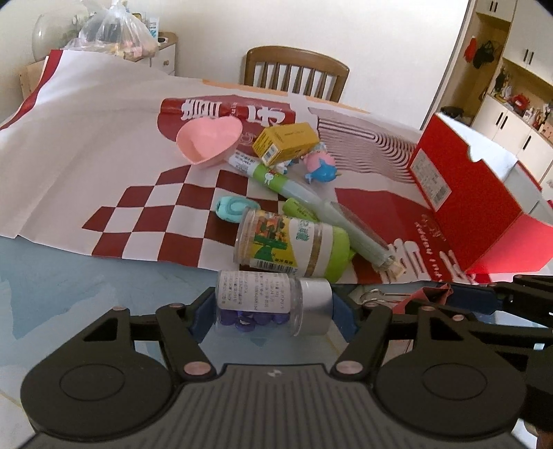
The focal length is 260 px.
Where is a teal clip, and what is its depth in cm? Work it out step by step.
Position in the image: (233, 209)
Opposite edges: (234, 223), (240, 195)
Apparent size = √((240 - 234)² + (223 - 195)²) = 29 px
Physical size ≈ 2.4 cm
Depth = focal length × physical size / apparent size = 260 × 2.4 / 29 = 21.5 cm
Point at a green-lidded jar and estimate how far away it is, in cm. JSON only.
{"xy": [294, 243], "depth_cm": 17.6}
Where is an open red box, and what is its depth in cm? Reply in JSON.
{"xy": [466, 193], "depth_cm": 24.4}
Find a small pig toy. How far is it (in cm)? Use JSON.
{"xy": [319, 165], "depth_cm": 27.9}
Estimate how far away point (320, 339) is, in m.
0.173
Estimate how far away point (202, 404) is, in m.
0.046
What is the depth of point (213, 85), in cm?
47.1
